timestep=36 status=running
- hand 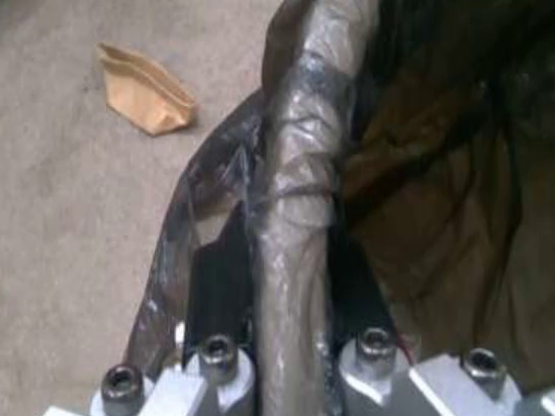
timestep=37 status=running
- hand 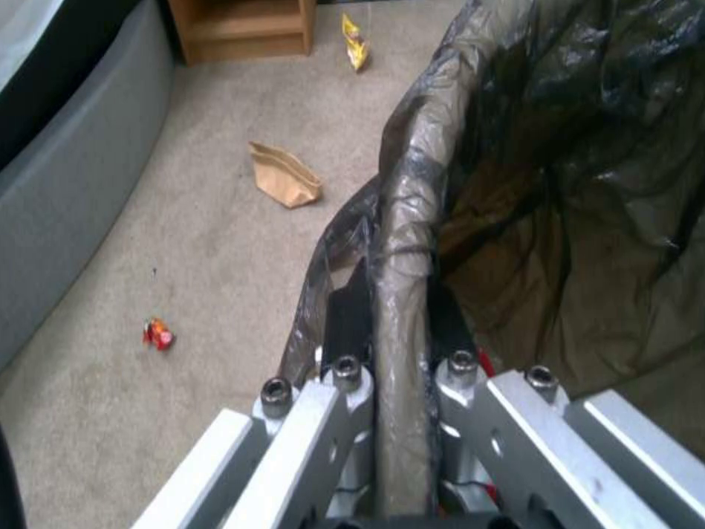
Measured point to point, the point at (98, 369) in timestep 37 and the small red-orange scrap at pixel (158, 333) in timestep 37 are 0.109 m apart.
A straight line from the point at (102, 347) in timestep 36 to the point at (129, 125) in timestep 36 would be 0.304 m long.
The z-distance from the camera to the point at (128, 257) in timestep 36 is 0.667 m.
